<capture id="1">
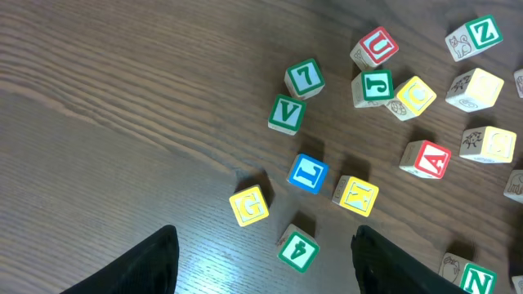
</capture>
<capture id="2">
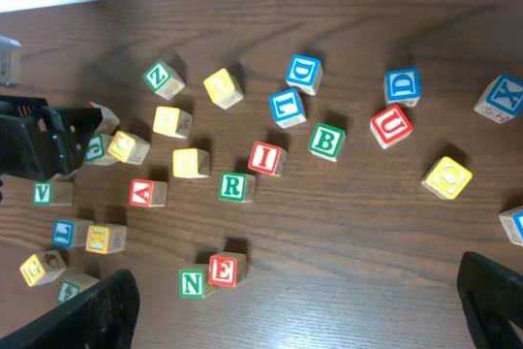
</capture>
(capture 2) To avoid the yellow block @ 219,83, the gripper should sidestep right.
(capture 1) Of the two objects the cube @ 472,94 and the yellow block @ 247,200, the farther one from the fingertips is the cube.
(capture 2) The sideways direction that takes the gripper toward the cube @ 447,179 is right.
